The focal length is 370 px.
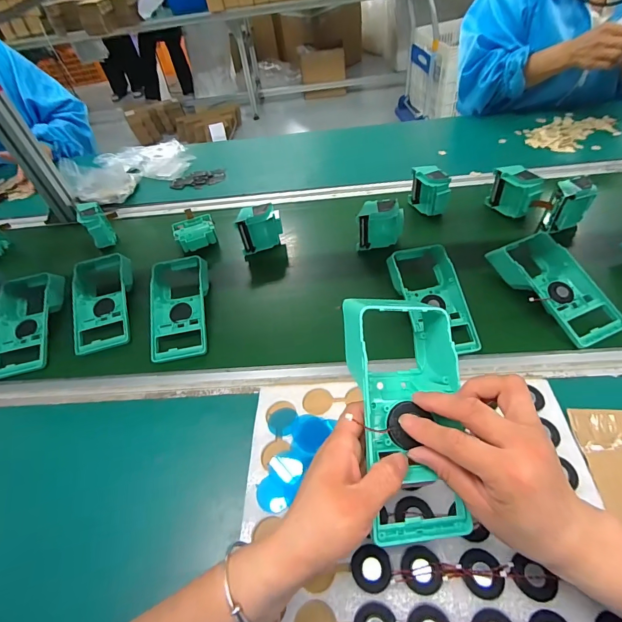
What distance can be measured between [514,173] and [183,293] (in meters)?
0.624

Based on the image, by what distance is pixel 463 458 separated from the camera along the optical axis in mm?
239

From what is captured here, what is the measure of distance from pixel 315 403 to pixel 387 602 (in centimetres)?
19.0

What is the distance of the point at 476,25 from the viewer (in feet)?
3.015

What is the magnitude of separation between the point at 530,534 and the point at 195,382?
0.415 metres

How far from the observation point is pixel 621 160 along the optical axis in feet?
2.469

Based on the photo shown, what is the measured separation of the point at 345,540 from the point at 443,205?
60.6 cm

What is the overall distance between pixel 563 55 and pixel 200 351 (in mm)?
1015

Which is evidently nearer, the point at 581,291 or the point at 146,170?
the point at 581,291

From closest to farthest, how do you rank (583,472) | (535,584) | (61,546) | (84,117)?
(535,584) < (583,472) < (61,546) < (84,117)

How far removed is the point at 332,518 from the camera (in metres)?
0.232

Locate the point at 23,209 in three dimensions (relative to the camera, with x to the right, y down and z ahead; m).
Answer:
(-0.798, -0.282, 1.021)

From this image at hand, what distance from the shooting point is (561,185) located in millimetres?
609

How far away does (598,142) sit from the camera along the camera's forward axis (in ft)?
2.709

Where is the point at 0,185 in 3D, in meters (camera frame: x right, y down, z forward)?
(-0.873, -0.353, 1.034)

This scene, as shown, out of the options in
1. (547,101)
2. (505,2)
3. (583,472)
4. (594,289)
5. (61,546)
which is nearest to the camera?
(583,472)

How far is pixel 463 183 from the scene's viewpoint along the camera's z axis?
78.5 centimetres

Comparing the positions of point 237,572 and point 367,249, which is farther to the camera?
point 367,249

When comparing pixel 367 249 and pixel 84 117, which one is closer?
pixel 367 249

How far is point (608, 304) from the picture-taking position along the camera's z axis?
0.509 meters

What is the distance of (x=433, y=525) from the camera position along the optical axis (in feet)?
0.897

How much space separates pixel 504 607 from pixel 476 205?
25.69 inches

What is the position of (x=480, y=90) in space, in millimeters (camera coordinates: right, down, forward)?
(430, -561, 938)
